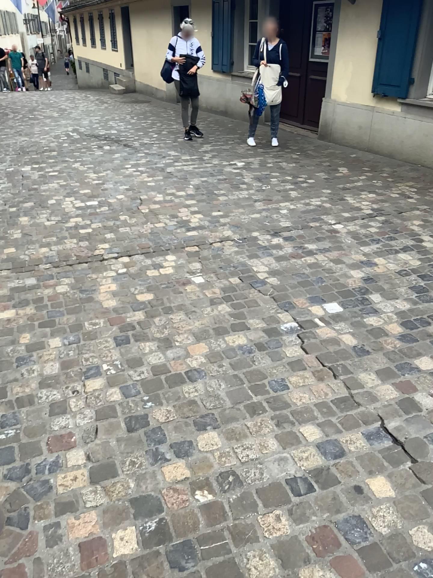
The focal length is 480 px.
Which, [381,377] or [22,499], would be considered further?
[381,377]

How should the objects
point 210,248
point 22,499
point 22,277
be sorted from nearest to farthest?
point 22,499
point 22,277
point 210,248

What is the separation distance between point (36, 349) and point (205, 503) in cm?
124

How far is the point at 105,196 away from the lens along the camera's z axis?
470 cm

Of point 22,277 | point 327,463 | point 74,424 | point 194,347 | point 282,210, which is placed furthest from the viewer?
point 282,210

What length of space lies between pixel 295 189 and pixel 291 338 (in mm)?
2719

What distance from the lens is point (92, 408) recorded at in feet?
6.70

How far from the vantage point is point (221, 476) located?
1.74 m

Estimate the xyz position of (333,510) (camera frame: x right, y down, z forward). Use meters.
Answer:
(0.40, 0.76, 1.61)

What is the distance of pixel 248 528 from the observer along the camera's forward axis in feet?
5.10

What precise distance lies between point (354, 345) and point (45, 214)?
299cm

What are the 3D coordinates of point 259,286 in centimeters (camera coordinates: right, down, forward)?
(27, 3, 300)

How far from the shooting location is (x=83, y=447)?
6.08ft

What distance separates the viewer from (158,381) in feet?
7.23

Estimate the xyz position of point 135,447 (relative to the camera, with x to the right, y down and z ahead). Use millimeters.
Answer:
(-310, 635, 1858)

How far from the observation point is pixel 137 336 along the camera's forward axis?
99.2 inches

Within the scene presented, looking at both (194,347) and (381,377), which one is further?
(194,347)

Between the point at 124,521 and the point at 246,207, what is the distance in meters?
3.21

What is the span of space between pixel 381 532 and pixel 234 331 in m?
1.24

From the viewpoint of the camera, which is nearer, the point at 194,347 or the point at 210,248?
the point at 194,347

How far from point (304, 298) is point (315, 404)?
0.91 m

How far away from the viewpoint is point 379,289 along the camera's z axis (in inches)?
117

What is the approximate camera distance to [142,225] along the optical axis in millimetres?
3961
